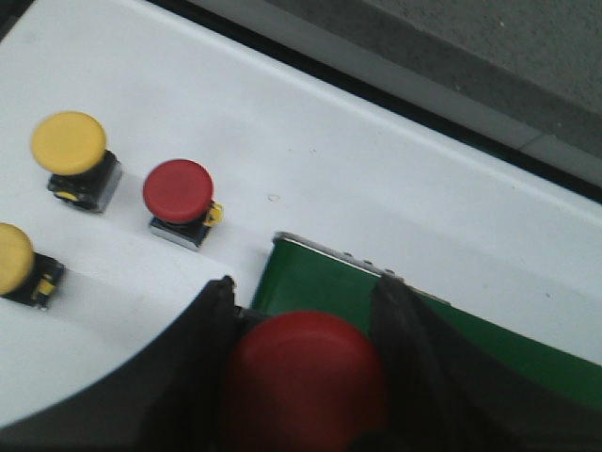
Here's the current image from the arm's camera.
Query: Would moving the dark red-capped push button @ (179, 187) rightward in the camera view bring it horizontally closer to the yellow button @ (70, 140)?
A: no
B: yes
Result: A
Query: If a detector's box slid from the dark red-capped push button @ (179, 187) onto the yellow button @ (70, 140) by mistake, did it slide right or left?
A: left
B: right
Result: A
